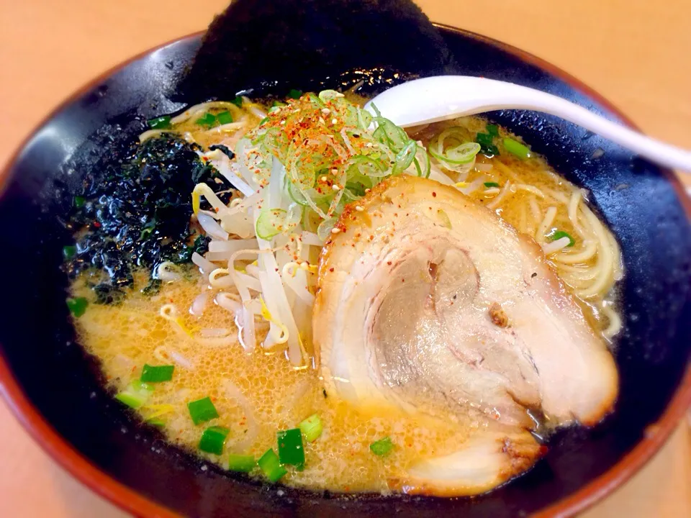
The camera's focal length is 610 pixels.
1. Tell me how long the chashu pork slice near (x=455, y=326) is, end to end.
3.7 inches.
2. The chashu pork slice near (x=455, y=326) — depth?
7.2 inches.
